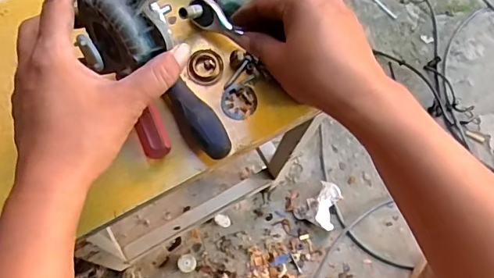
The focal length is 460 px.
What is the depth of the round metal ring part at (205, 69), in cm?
42.6
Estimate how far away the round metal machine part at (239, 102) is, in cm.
41.9
